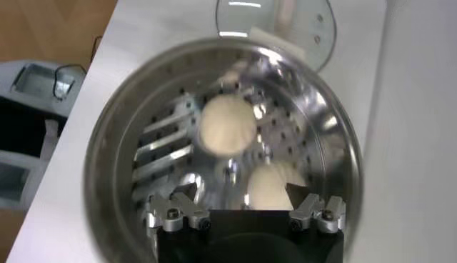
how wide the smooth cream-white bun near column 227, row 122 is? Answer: 7.0 cm
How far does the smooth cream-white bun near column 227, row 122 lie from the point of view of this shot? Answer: 28.0 cm
